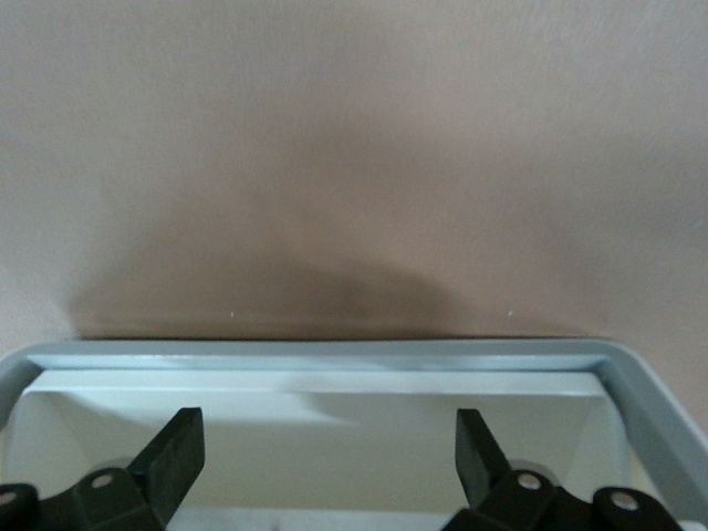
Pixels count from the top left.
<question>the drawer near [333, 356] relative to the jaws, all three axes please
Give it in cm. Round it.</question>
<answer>right: 0 cm; up: 2 cm; forward: 2 cm</answer>
